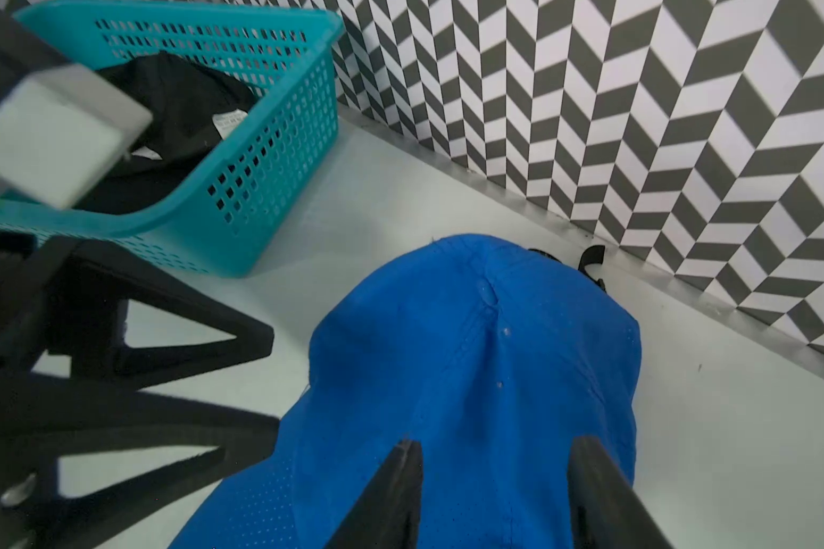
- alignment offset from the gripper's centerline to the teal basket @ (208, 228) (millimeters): left by 198 and down by 27
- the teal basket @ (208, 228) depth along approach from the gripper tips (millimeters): 182
